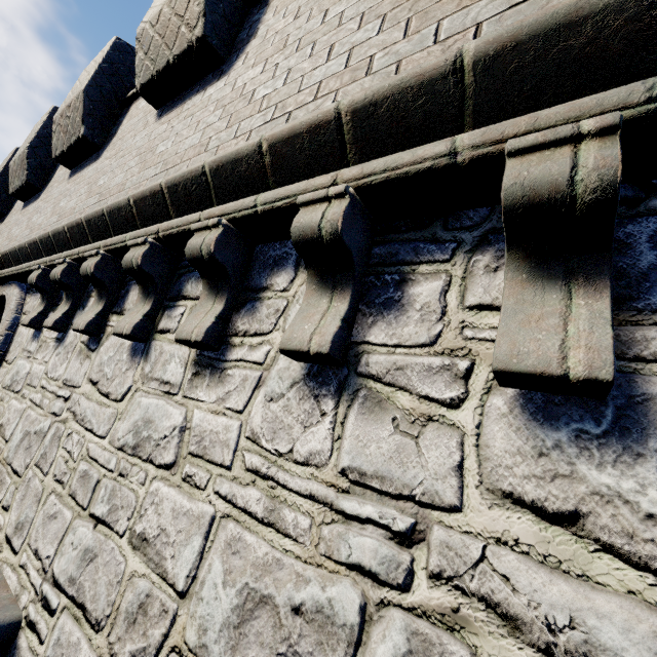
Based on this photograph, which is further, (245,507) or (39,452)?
(39,452)

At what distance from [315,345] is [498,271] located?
2.82ft

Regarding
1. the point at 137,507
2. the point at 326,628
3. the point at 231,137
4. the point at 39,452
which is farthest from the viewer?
the point at 39,452

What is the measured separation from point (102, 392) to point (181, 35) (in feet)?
11.6

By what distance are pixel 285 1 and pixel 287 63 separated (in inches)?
44.3

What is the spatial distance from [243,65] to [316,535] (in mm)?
3658

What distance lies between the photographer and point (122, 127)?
4.76 m

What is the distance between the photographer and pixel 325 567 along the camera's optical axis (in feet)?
4.33

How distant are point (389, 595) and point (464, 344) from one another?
0.97 meters

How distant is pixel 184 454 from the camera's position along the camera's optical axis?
2021mm

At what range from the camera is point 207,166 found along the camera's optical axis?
2.40 m

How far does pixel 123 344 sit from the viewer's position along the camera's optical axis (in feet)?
9.90

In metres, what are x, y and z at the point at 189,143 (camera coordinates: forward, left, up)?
(2.95, 1.25, 1.67)

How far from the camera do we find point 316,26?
240 centimetres

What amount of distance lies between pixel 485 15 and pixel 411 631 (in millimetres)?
2468

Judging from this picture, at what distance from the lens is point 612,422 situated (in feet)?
3.34

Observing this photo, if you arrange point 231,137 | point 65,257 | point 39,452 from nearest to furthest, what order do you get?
point 231,137 < point 39,452 < point 65,257

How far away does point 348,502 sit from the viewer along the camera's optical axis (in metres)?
1.37

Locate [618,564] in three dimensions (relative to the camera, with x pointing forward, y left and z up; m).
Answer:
(0.91, -0.80, -0.65)

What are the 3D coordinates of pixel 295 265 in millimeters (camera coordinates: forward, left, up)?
(2121, 215, 408)

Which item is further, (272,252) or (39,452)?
(39,452)

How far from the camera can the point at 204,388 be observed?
2.15 metres

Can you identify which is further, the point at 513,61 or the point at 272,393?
the point at 272,393
